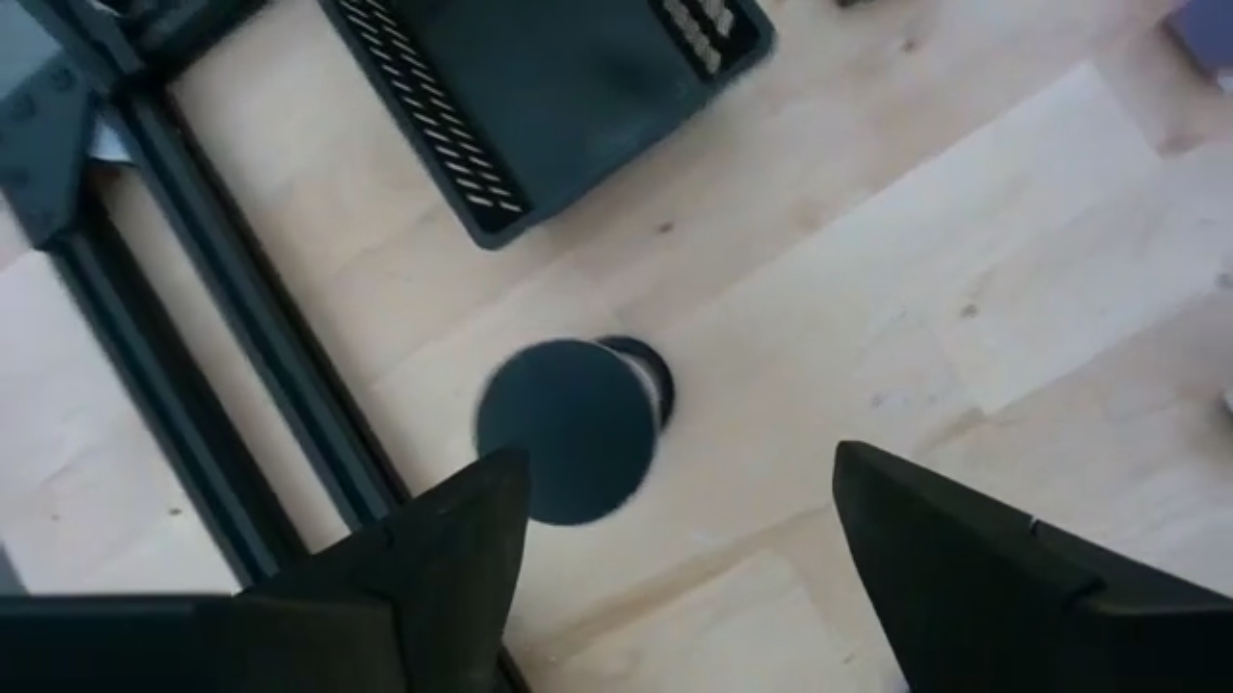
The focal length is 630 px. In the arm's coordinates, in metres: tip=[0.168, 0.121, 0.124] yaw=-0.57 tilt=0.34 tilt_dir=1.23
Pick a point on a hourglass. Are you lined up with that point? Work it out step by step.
Hourglass: at (571, 428)
Going straight down, the gripper lands at: (677, 396)
Gap right in the picture ≈ -0.026 m
Gap up in the picture ≈ 0.001 m
Picture right, in the arm's axes = (cos(yaw), sin(yaw)) = (cos(-0.57), sin(-0.57)) = (0.842, -0.540)
Picture up, in the arm's axes = (-sin(yaw), cos(yaw)) = (0.540, 0.842)
Move = gap right × picture right + gap up × picture up = -0.026 × (0.842, -0.540) + 0.001 × (0.540, 0.842) = (-0.021, 0.015) m
New position = tip + move = (0.168, 0.121) + (-0.021, 0.015) = (0.147, 0.136) m
Length of the move = √((-0.021)² + 0.015²) = 0.026 m
Lined up (within 0.02 m)? 0.026 ≥ 0.02, so no
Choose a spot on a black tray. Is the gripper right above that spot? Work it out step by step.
Black tray: at (559, 87)
Going straight down, the gripper lands at: (677, 396)
Gap right in the picture ≈ -0.046 m
Gap up in the picture ≈ 0.121 m
Picture right, in the arm's axes = (cos(yaw), sin(yaw)) = (cos(-0.57), sin(-0.57)) = (0.842, -0.540)
Picture up, in the arm's axes = (-sin(yaw), cos(yaw)) = (0.540, 0.842)
Move = gap right × picture right + gap up × picture up = -0.046 × (0.842, -0.540) + 0.121 × (0.540, 0.842) = (0.027, 0.127) m
New position = tip + move = (0.168, 0.121) + (0.027, 0.127) = (0.195, 0.248) m
Length of the move = √(0.027² + 0.127²) = 0.130 m
Lined up (within 0.02 m)? 0.130 ≥ 0.02, so no
